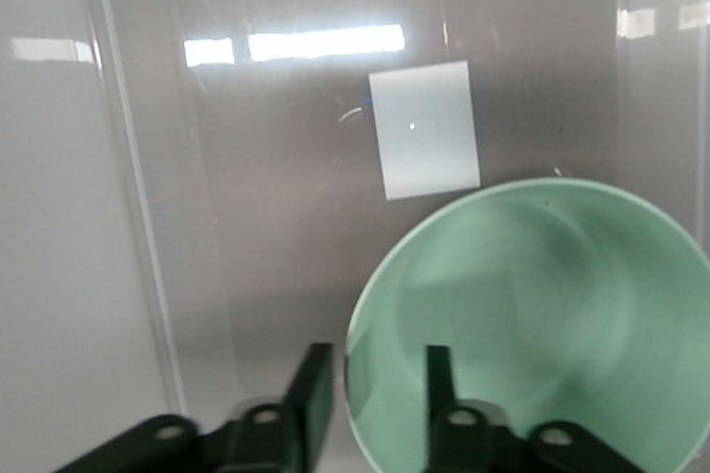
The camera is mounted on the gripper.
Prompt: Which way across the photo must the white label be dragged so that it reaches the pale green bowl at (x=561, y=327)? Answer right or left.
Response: Right

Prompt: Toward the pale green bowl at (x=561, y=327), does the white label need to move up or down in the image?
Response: Down

